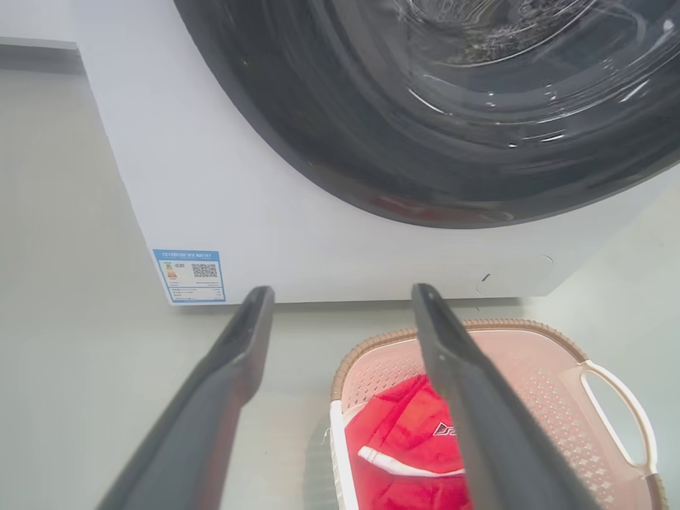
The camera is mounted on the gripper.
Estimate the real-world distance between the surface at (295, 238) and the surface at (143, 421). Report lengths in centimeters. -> around 28.0 cm
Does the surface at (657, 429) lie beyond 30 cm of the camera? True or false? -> true
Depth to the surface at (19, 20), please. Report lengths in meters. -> around 0.786 m
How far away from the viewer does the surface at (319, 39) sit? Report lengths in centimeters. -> around 22.2 cm
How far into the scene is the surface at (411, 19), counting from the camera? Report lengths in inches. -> around 9.7 in
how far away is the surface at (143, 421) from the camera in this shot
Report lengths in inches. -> around 15.7 in
